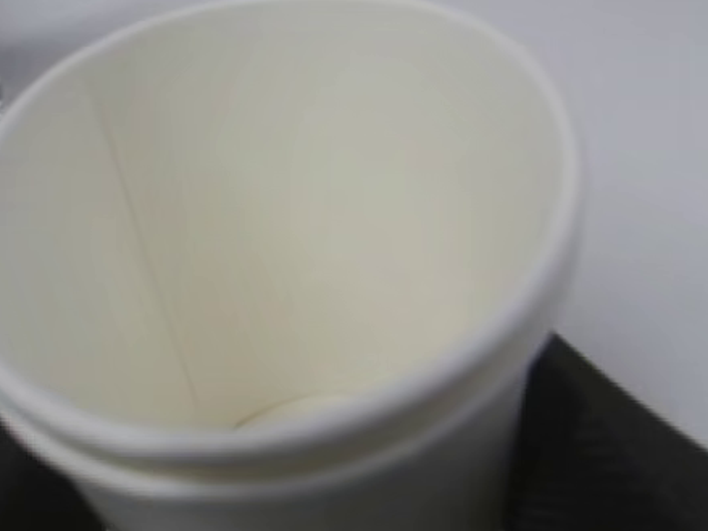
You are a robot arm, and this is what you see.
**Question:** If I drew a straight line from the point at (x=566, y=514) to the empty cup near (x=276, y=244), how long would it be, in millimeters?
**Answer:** 63 mm

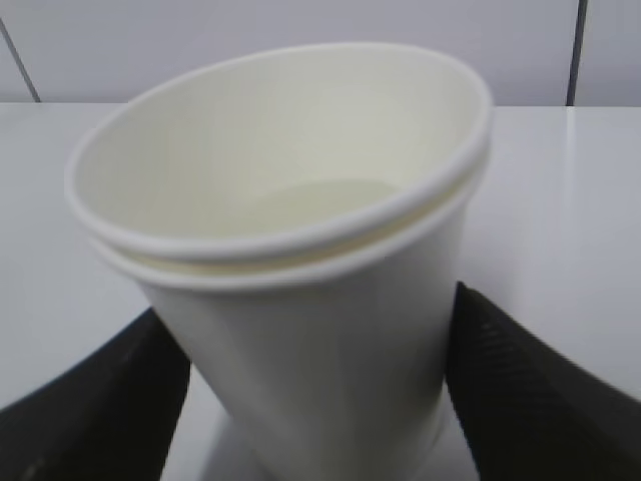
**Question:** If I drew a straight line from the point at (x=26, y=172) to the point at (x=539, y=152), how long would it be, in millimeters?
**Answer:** 291 mm

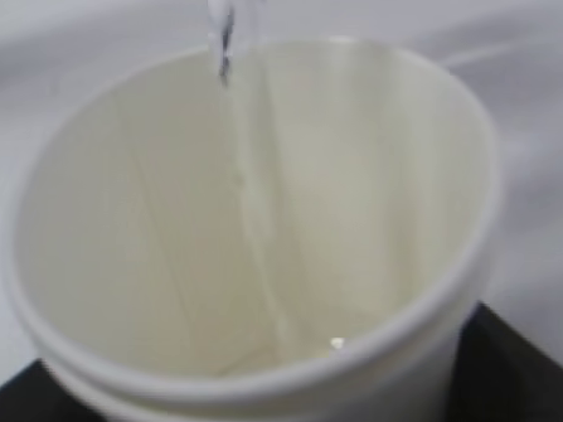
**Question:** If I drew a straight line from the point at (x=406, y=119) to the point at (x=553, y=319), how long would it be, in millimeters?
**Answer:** 120 mm

